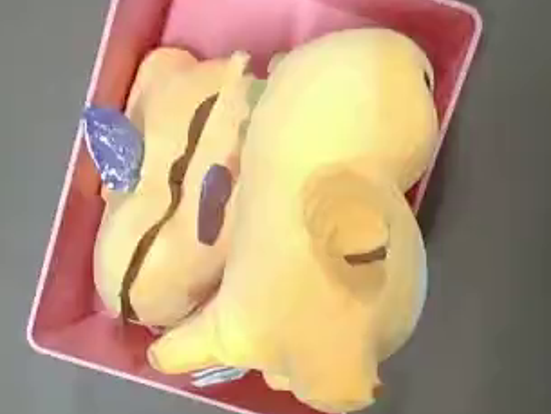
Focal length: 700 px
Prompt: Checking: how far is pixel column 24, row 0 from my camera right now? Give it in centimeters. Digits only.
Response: 59.1

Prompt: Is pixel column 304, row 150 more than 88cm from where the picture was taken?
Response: No

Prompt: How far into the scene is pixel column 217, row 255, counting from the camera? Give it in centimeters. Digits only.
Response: 47.5

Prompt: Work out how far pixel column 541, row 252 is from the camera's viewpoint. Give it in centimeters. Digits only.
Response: 59.0

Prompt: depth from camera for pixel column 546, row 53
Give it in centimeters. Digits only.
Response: 57.8

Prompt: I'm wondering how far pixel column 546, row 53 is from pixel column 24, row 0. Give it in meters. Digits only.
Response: 0.426

